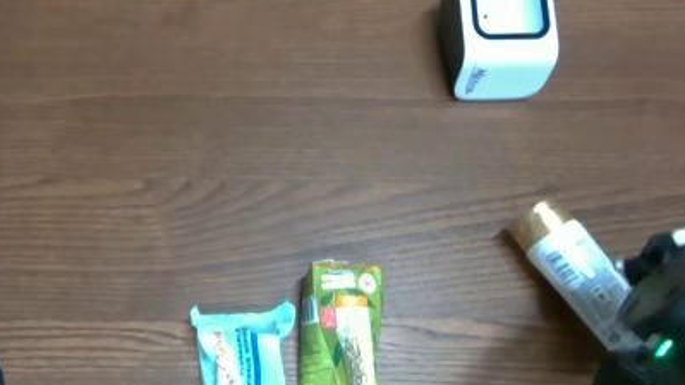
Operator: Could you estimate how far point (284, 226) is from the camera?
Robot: 465 millimetres.
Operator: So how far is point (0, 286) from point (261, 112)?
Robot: 260 millimetres.
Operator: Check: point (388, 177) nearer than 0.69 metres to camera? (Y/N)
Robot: Y.
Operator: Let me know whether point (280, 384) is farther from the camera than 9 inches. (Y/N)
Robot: Y.
